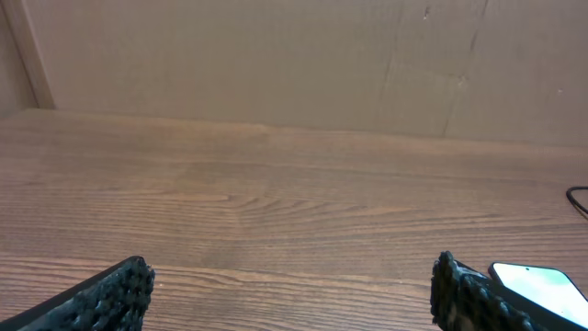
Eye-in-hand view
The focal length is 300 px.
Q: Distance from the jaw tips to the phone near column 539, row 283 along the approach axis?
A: 144 millimeters
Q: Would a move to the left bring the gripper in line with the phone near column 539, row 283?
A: No
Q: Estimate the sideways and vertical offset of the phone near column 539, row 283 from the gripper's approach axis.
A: Right: 246 millimeters, then down: 164 millimeters
